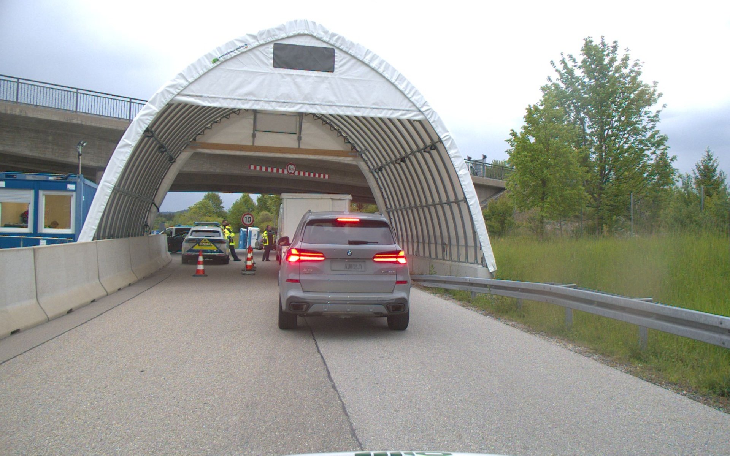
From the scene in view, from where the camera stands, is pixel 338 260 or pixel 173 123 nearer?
pixel 338 260

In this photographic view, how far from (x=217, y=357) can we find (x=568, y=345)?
4771 millimetres

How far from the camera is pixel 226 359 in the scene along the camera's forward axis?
7065mm

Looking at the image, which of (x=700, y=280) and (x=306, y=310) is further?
(x=700, y=280)

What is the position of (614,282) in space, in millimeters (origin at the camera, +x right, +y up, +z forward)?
(4648, -1065, 11720)

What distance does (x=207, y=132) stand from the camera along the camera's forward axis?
82.5 ft

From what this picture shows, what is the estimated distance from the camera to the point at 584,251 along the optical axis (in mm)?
15689

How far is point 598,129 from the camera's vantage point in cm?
3299

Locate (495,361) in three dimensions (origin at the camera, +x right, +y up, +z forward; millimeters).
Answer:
(1478, -1553, 7316)

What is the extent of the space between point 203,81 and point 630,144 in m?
23.0

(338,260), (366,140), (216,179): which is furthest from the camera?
(216,179)

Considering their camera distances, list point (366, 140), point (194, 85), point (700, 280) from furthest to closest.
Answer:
1. point (366, 140)
2. point (194, 85)
3. point (700, 280)

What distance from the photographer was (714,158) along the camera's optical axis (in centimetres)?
5763

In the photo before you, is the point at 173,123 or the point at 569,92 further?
the point at 569,92

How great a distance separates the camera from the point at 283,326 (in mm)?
9199

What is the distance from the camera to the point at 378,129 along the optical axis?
2221 centimetres

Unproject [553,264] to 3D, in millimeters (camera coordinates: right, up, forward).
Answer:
(4629, -976, 15567)

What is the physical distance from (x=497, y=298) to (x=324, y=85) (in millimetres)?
7369

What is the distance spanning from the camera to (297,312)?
859 centimetres

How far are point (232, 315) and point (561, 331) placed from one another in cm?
546

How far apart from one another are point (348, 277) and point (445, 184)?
11.0 meters

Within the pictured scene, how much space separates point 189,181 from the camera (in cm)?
4034

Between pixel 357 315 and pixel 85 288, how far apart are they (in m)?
6.44
